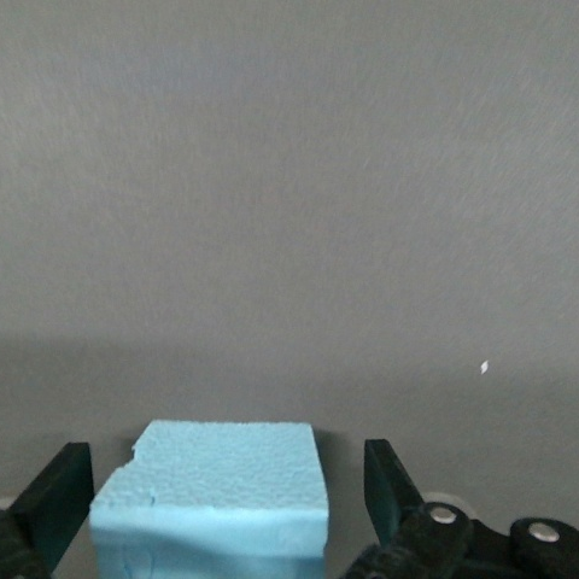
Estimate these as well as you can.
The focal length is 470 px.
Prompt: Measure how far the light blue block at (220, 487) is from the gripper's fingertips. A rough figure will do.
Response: 4 cm.

